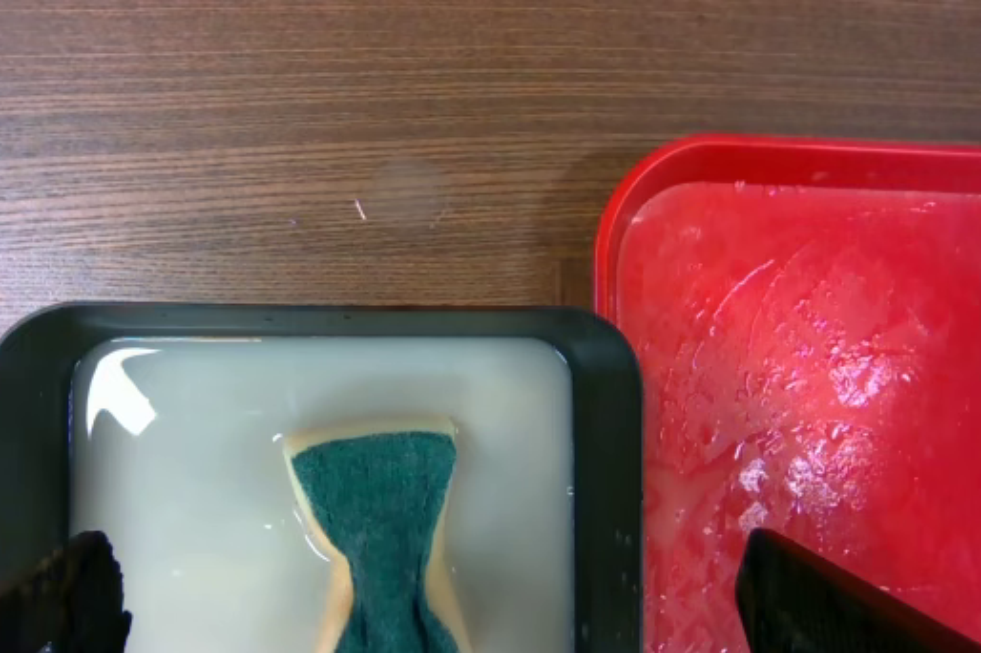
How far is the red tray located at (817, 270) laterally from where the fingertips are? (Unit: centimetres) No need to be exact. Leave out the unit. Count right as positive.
15
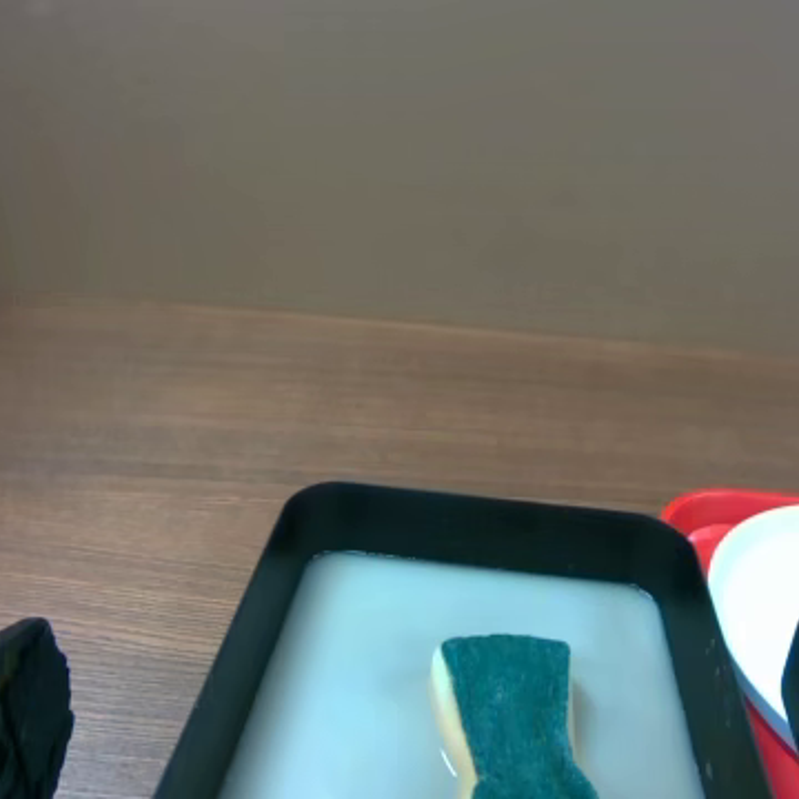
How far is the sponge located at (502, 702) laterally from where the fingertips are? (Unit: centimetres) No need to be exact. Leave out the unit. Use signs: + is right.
3
